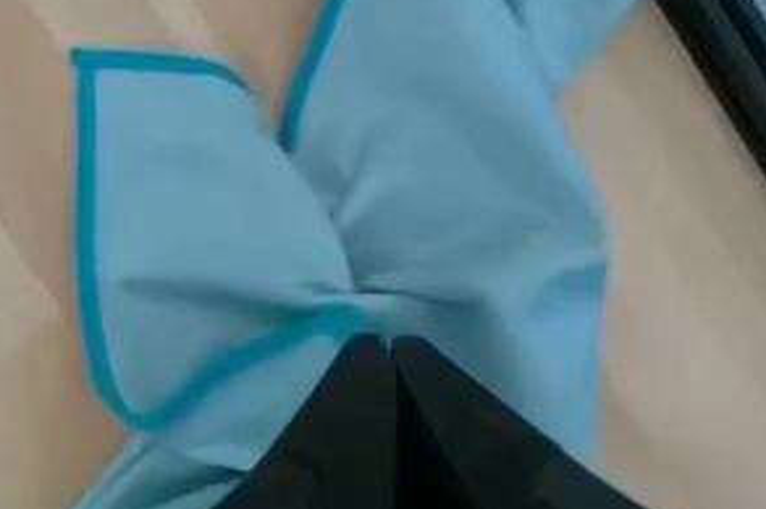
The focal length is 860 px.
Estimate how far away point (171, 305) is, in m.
0.289
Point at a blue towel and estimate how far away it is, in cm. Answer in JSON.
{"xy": [402, 226], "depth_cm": 28.1}
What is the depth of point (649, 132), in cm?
32.6
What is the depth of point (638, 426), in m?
0.322
